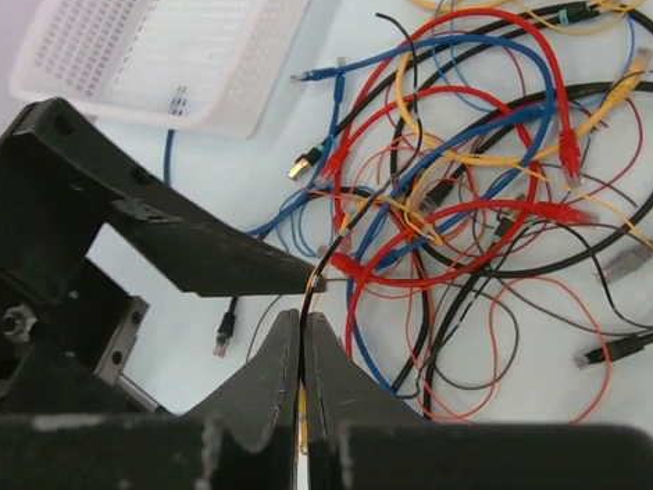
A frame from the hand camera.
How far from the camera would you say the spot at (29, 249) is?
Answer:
7.4 inches
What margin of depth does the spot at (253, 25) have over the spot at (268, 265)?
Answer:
10.6 inches
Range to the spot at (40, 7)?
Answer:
25.8 inches
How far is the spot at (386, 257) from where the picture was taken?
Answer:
18.0 inches
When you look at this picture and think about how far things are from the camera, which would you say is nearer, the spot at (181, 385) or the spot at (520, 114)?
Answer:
the spot at (520, 114)
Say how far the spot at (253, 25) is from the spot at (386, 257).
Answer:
9.3 inches
